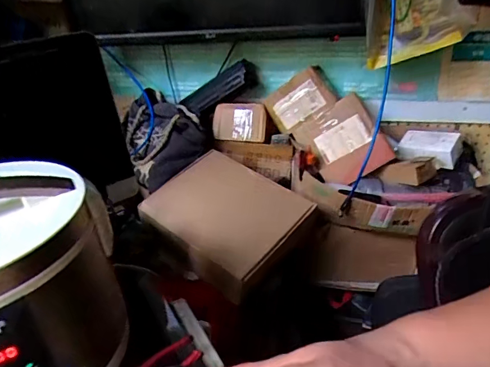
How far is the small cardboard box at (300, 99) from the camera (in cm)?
107.0
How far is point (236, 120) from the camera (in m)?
1.077
